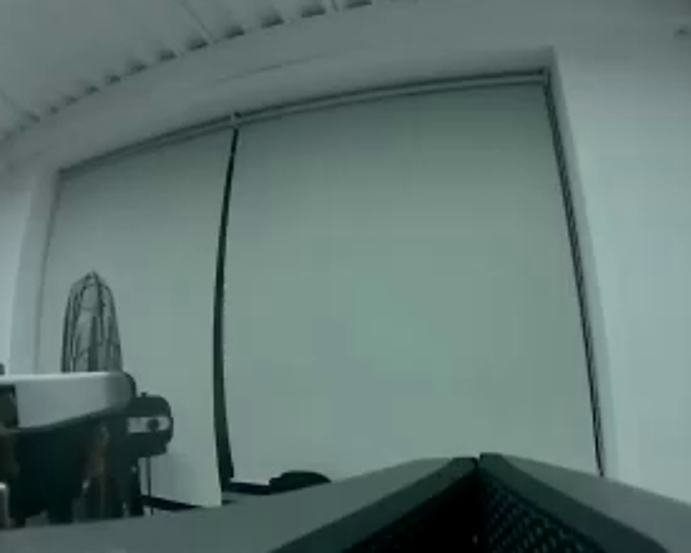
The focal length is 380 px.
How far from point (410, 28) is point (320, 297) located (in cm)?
129.9

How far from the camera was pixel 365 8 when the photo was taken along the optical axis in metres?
1.652

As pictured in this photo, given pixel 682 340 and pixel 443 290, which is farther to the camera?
pixel 443 290

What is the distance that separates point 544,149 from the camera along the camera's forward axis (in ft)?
4.863

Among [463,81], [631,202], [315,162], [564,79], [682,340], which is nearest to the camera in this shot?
[682,340]

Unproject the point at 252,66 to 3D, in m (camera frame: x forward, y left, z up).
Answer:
(1.858, 0.520, 1.043)

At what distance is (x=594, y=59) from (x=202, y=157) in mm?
2114

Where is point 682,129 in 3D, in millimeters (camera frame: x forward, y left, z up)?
(1070, -1323, 628)

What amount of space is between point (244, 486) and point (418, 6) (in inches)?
95.14

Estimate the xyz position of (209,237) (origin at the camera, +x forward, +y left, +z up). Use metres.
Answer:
(2.071, 0.719, 0.199)

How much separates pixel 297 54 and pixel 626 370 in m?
2.011

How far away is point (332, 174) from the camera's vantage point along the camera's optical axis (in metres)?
1.854

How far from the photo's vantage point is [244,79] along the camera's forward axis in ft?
6.140

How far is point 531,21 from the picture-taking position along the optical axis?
4.390ft

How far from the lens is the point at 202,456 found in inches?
74.48

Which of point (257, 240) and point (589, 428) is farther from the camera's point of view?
point (257, 240)

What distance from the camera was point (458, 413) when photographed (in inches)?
57.05

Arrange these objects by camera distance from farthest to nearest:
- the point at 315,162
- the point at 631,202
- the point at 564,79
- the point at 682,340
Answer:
the point at 315,162 > the point at 564,79 > the point at 631,202 > the point at 682,340

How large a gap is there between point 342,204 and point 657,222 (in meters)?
1.368

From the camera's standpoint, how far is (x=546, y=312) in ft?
4.508

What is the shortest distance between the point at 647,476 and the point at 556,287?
82.0 centimetres

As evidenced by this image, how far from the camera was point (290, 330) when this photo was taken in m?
1.799

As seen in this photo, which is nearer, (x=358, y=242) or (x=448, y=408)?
(x=448, y=408)
